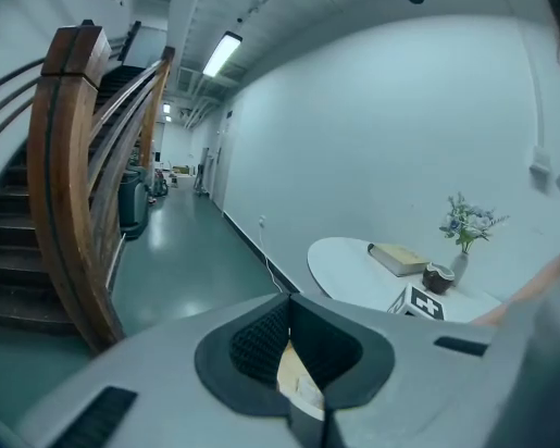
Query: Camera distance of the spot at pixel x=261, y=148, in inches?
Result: 64.8 inches
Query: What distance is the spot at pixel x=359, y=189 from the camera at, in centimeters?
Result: 83.5 centimeters
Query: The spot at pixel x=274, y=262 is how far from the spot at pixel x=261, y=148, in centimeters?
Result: 118.8 centimeters
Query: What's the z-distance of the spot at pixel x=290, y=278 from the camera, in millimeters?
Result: 1332 millimeters
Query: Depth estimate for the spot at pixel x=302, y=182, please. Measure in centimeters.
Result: 118.0 centimeters
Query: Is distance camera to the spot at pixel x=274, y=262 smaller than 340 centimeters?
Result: yes
